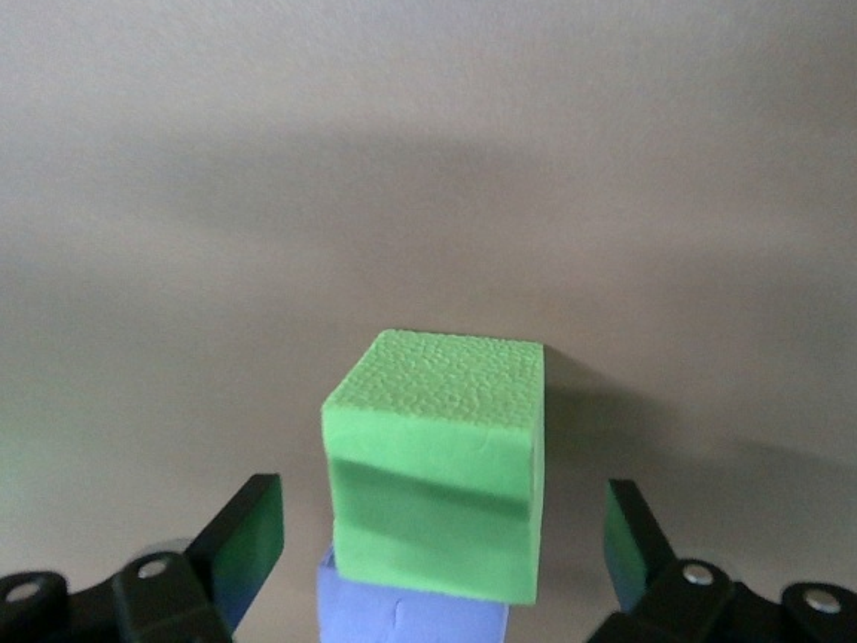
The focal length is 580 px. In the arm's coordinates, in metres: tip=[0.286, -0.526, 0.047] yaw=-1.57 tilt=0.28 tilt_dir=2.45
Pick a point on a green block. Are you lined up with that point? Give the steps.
Green block: pixel (435, 420)
Going straight down, the gripper lands at: (444, 510)
Error right in the image ≈ 0.001 m
Error up in the image ≈ 0.034 m
Image right, in the arm's axes = (cos(yaw), sin(yaw)) = (cos(-1.57), sin(-1.57)) = (0.001, -1.000)
Image up, in the arm's axes = (-sin(yaw), cos(yaw)) = (1.000, 0.001)
Move = error right × image right + error up × image up = 0.001 × (0.001, -1.000) + 0.034 × (1.000, 0.001) = (0.034, -0.001) m
New position = tip + move = (0.286, -0.526) + (0.034, -0.001) = (0.320, -0.527) m
Length of the move = √(0.034² + (-0.001)²) = 0.034 m
Lined up (within 0.02 m)? 0.034 ≥ 0.02, so no
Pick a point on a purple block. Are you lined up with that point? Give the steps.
Purple block: pixel (354, 612)
Going straight down, the gripper lands at: (444, 510)
Error right in the image ≈ -0.030 m
Error up in the image ≈ -0.040 m
Image right, in the arm's axes = (cos(yaw), sin(yaw)) = (cos(-1.57), sin(-1.57)) = (0.001, -1.000)
Image up, in the arm's axes = (-sin(yaw), cos(yaw)) = (1.000, 0.001)
Move = error right × image right + error up × image up = -0.030 × (0.001, -1.000) + (-0.040) × (1.000, 0.001) = (-0.040, 0.030) m
New position = tip + move = (0.286, -0.526) + (-0.040, 0.030) = (0.246, -0.496) m
Length of the move = √((-0.040)² + 0.030²) = 0.050 m
Lined up (within 0.02 m)? 0.050 ≥ 0.02, so no
